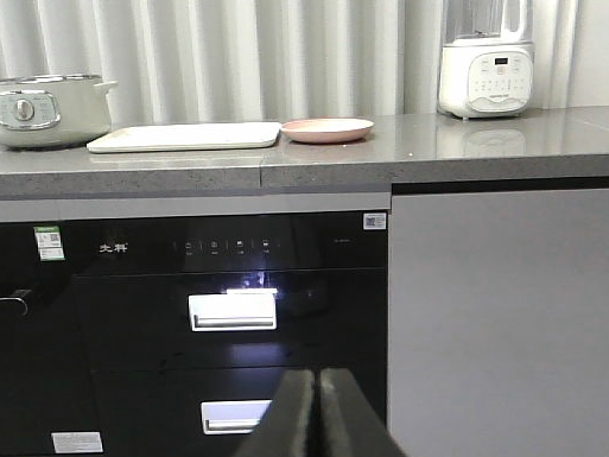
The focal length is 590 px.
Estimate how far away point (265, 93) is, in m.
1.58
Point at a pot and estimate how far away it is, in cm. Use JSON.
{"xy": [35, 112], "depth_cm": 115.4}
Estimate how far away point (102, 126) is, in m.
1.26
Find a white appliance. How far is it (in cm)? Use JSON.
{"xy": [488, 48], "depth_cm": 132.6}
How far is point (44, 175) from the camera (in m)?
1.01
